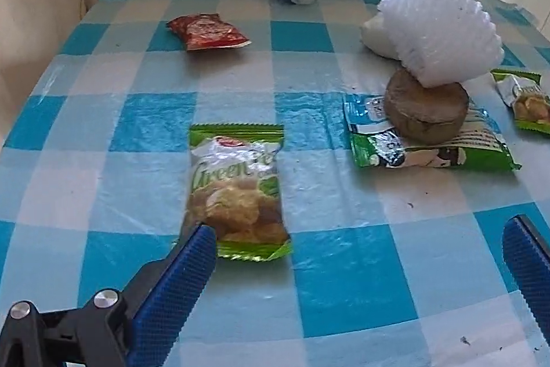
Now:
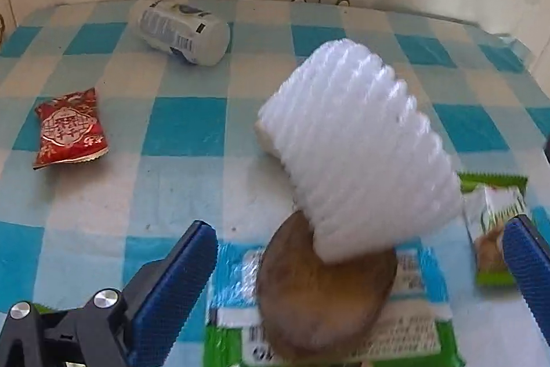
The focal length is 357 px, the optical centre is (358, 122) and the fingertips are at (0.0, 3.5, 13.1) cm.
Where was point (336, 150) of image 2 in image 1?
[434, 17]
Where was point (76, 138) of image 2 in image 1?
[220, 35]
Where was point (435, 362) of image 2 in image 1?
[501, 159]
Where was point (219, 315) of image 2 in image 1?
[358, 128]
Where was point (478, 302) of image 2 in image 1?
[519, 140]
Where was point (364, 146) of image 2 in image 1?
[449, 16]
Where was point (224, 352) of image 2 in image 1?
[366, 147]
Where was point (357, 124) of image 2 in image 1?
[444, 5]
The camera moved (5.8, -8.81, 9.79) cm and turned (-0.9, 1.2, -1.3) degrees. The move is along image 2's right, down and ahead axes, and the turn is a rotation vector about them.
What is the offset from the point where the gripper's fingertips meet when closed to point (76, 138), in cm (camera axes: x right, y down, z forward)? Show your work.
In image 1: (220, 35)
Lens distortion: too large to triangulate
Depth ≈ 17.0 cm
Right of the camera ≈ -17.6 cm
Down from the camera ≈ 1.0 cm
From the fingertips = (right, down, depth) − fingertips = (-17.6, 1.0, 17.0) − (0.0, 3.5, 13.1) = (-17.6, -2.5, 3.9) cm
Between the fingers? no
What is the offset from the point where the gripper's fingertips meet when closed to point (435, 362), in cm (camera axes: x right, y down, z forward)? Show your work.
In image 1: (501, 159)
Lens distortion: too large to triangulate
Depth ≈ 13.8 cm
Right of the camera ≈ 3.6 cm
Down from the camera ≈ 11.3 cm
From the fingertips = (right, down, depth) − fingertips = (3.6, 11.3, 13.8) − (0.0, 3.5, 13.1) = (3.6, 7.8, 0.7) cm
Between the fingers? no
